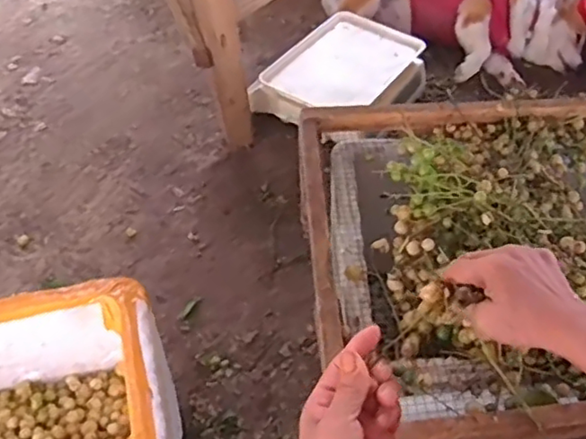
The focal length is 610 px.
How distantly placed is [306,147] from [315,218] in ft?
0.381

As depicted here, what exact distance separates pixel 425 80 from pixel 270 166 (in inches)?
16.00

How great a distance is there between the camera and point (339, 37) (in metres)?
1.325

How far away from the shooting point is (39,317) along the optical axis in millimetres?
694

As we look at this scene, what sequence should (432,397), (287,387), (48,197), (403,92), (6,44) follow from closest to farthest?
(432,397) < (287,387) < (48,197) < (403,92) < (6,44)

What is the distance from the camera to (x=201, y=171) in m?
1.196

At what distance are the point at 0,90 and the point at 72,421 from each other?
85.9 centimetres

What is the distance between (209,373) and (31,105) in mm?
730

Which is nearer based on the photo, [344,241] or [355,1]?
[344,241]

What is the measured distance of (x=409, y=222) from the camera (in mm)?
705

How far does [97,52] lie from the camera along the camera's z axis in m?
1.431

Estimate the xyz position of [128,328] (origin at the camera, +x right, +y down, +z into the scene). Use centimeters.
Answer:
(-16.8, 11.4, 65.7)

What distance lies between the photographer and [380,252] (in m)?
0.691

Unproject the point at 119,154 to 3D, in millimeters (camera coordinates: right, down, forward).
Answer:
(-328, -124, 1218)

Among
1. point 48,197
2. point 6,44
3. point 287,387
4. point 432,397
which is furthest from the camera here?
point 6,44

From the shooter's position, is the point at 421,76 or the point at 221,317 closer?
the point at 221,317

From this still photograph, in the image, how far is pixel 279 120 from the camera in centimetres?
124.7

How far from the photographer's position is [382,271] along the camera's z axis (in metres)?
0.674

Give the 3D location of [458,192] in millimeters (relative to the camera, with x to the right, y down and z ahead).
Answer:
(189, -30, 670)

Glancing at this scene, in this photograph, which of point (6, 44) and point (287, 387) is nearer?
point (287, 387)

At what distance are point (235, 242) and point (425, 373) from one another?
57.1cm

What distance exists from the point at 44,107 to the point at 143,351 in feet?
2.775

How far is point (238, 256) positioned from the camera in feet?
3.569
